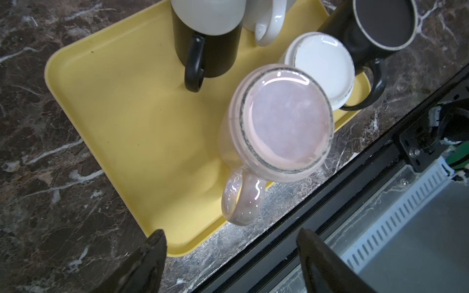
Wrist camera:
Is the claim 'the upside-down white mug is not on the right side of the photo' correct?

no

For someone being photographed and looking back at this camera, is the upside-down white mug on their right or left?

left

